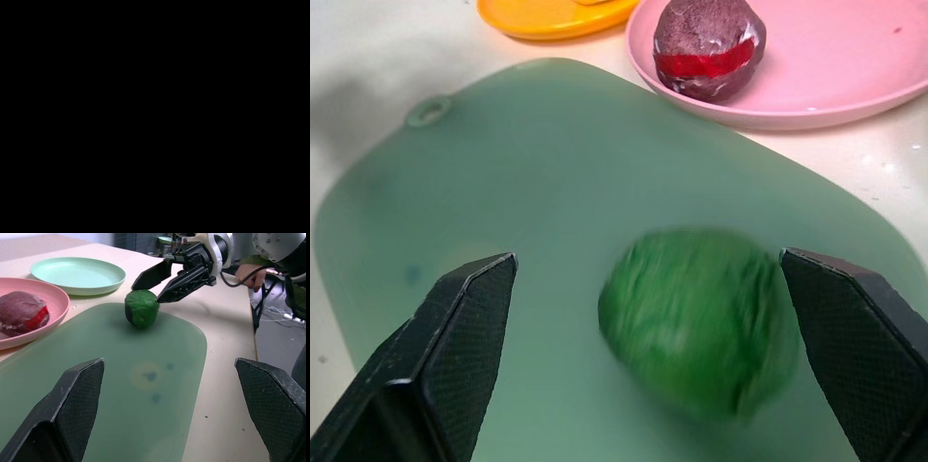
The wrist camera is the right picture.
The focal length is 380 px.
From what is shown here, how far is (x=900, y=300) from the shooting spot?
6.7cm

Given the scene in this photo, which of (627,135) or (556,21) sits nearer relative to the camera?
(627,135)

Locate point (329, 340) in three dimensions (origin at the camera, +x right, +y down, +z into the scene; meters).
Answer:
(-0.147, 0.057, 0.194)

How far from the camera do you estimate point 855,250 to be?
0.16m

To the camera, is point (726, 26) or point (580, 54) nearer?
point (726, 26)

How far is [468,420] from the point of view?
68 mm

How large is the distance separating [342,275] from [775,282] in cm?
22.8

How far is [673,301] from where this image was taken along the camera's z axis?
105 millimetres

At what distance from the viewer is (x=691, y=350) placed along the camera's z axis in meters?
0.10

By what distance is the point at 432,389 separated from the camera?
0.191 feet

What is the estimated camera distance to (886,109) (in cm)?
19.0

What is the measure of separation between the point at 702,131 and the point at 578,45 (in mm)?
149

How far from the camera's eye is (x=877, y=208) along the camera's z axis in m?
0.17

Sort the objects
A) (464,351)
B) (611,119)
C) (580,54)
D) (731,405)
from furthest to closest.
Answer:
(580,54) → (611,119) → (731,405) → (464,351)

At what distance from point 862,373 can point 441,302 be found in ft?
0.25

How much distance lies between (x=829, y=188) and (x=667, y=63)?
114 mm

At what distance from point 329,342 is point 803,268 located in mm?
222

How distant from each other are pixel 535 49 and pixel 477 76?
0.173 ft

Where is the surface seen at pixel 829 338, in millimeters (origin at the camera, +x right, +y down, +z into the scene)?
(45, 22, 79)

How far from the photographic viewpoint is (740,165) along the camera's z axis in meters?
0.20

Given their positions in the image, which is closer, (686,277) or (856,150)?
(686,277)

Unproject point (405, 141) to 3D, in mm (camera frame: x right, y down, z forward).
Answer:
(-152, -66, 275)

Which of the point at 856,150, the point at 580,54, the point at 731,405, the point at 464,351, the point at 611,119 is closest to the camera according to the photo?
the point at 464,351
